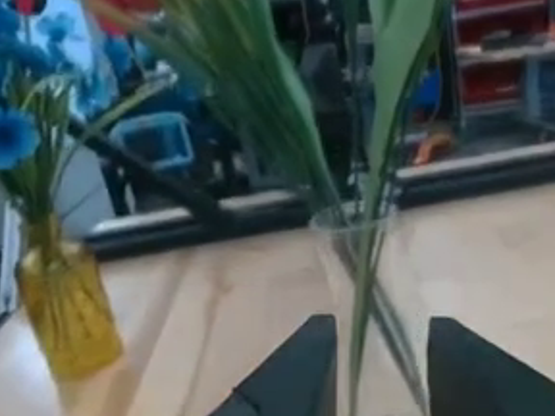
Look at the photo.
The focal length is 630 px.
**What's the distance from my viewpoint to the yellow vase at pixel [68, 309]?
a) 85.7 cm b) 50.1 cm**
b

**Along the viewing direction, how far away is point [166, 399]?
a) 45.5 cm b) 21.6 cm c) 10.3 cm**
a

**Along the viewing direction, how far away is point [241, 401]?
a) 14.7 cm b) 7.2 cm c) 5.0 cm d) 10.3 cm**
b

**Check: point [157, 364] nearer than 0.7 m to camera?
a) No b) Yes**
b

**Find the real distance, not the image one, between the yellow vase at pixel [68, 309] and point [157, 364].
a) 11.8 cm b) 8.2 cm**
b

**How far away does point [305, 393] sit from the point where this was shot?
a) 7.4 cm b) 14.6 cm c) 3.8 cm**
a

